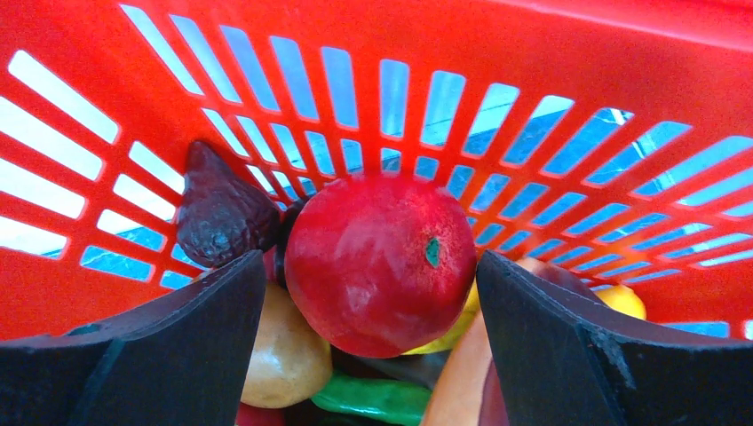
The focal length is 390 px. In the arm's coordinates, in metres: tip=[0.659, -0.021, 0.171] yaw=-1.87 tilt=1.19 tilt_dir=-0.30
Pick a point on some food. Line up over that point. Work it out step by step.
Food: at (380, 255)
Going straight down, the gripper lands at: (370, 257)
Error right in the picture: about 0.003 m
Error up in the picture: about -0.004 m
Picture right, in the arm's axes = (cos(yaw), sin(yaw)) = (cos(-1.87), sin(-1.87)) = (-0.295, -0.956)
Picture up, in the arm's axes = (-sin(yaw), cos(yaw)) = (0.956, -0.295)
Move = error right * picture right + error up * picture up = 0.003 * (-0.295, -0.956) + (-0.004) * (0.956, -0.295) = (-0.005, -0.002) m
Target = tip + move = (0.659, -0.021) + (-0.005, -0.002) = (0.654, -0.023) m
Length of the move = sqrt((-0.005)^2 + (-0.002)^2) = 0.005 m
Lined up to begin with (within 0.02 m)? 0.005 < 0.02, so yes
